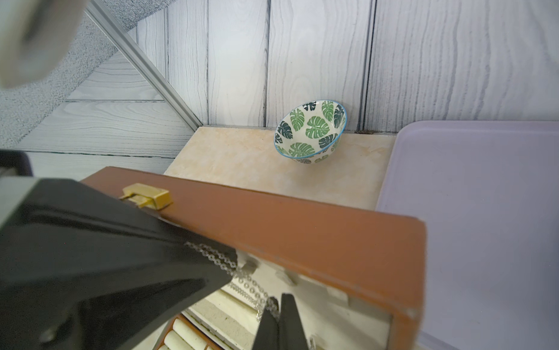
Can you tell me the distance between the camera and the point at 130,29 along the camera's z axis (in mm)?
457

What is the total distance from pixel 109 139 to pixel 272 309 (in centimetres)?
59.3

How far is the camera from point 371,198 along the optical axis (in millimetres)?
286

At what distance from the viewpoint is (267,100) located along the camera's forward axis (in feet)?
1.393

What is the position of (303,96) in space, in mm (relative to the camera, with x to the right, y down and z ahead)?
(43, -132, 378)

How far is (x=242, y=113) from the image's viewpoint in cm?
48.8

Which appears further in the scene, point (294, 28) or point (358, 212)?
point (294, 28)

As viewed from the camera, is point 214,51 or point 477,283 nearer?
point 477,283

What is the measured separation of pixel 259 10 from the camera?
31.4 cm

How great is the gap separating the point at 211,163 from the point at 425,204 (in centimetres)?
42.2

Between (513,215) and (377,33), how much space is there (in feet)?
0.814

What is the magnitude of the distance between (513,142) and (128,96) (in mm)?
720

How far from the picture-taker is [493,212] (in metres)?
0.223

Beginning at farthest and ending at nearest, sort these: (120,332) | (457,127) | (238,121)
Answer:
(238,121), (457,127), (120,332)

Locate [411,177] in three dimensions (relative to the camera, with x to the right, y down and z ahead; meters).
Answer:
(0.180, 0.004, 0.280)

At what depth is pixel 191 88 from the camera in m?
0.508

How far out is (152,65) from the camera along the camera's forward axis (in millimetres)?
505

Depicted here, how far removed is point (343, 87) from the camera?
334 millimetres

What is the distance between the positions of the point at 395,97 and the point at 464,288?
24.0 cm

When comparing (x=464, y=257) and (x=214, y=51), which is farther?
(x=214, y=51)

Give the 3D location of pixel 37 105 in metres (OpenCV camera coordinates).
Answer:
(-0.492, -0.133, 0.405)

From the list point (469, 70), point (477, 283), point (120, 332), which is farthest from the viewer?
point (469, 70)

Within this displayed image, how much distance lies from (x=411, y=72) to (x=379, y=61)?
0.043 m
